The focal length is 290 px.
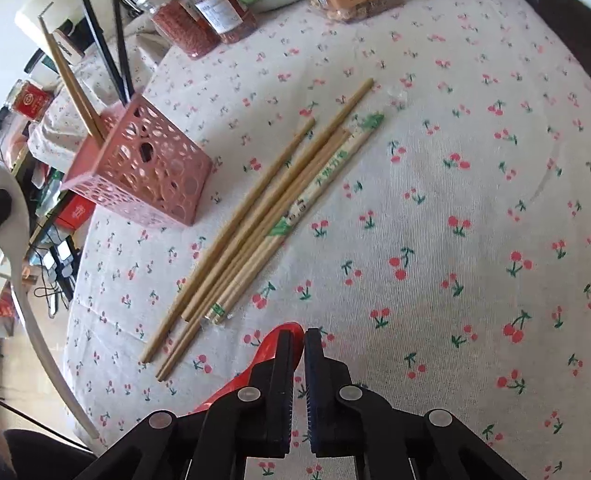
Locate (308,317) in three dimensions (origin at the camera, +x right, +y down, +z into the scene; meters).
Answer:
(0.008, 0.045, 0.162)

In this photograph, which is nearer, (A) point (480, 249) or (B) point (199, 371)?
(A) point (480, 249)

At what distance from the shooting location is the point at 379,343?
14.1 cm

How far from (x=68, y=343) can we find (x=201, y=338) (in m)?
0.239

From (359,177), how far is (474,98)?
0.377ft

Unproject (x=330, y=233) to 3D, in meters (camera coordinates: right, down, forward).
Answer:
(0.021, -0.004, 0.176)

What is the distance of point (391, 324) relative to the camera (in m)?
0.142

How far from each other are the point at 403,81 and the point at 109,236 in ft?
1.112

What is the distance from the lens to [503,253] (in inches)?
5.06

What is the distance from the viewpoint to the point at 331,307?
0.522 feet

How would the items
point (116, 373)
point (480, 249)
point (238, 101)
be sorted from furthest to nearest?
point (238, 101) → point (116, 373) → point (480, 249)

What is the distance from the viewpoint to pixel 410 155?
17.2 centimetres

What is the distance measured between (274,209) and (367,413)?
5.85 inches

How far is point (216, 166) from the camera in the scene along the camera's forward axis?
0.795 ft

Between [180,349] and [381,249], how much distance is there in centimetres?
15.5

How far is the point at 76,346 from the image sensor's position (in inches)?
9.88

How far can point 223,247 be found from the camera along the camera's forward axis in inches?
8.05

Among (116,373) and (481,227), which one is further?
(116,373)

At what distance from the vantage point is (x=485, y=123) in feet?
0.516

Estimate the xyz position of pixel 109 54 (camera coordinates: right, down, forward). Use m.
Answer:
(-0.121, -0.125, 0.130)

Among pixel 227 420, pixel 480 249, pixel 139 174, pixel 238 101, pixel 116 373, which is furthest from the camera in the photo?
pixel 238 101

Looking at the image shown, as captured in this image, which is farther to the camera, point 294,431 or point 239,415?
point 294,431
